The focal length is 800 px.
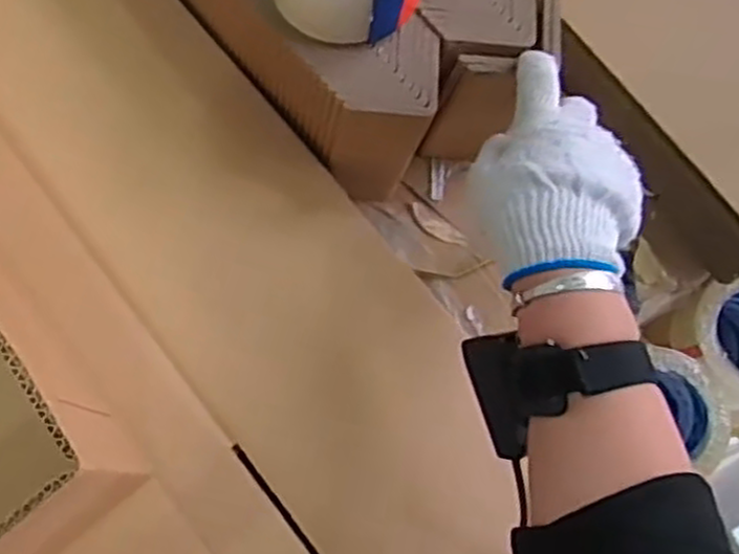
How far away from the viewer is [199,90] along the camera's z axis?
627 millimetres

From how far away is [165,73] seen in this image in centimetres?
62.5

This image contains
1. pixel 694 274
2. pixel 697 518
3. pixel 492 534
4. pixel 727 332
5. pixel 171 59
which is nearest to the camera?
pixel 697 518

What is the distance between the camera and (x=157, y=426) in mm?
519

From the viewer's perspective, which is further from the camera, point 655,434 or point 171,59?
point 171,59

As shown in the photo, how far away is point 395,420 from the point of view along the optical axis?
1.790ft

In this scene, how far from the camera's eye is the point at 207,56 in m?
0.63

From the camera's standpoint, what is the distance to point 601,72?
632 millimetres

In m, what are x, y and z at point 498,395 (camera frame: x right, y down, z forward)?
(0.073, 0.067, 0.474)

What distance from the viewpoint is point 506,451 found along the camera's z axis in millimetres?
475

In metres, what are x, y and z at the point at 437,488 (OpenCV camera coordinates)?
(0.042, 0.132, 0.520)

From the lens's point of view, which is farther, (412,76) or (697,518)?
(412,76)

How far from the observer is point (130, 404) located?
1.708 ft

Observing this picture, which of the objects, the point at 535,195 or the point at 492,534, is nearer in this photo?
the point at 535,195

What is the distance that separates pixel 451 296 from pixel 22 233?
0.34 meters

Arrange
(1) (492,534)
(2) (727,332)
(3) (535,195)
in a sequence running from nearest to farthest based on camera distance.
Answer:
1. (3) (535,195)
2. (1) (492,534)
3. (2) (727,332)

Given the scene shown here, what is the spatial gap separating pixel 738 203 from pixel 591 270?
25.6cm

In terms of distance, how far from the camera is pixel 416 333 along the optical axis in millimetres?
561

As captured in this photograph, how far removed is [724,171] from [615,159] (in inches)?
8.62

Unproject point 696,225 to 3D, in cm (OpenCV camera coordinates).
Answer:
(25.3, -4.1, 65.2)

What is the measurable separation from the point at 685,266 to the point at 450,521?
0.33 meters

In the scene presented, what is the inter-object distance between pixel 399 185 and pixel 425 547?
0.30m

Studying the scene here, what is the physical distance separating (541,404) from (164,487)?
244 millimetres
